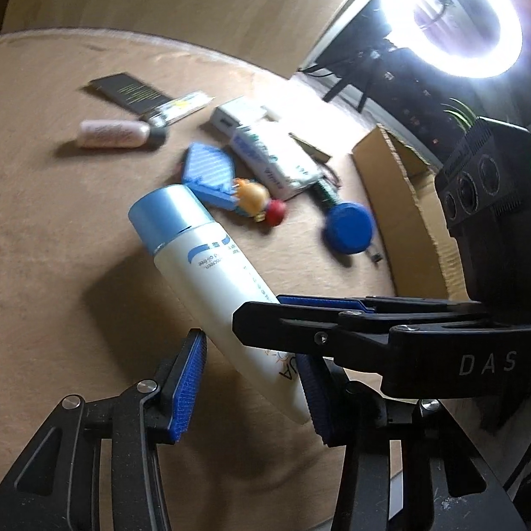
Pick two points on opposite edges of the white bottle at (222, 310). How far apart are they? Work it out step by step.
True size ≈ 3.8 cm
Edge pixels: (201, 327), (262, 280)
Size in the image = √((262 − 201)² + (327 − 280)²) = 77 px
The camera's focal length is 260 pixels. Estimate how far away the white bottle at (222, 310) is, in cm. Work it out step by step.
Distance = focal length × true size / size in the image = 260 × 3.8 / 77 = 12.8 cm
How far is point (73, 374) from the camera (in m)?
0.11
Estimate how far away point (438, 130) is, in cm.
61.8
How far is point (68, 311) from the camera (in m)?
0.12
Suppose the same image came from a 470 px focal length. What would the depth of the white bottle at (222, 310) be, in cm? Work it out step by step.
Distance = focal length × true size / size in the image = 470 × 3.8 / 77 = 23.2 cm
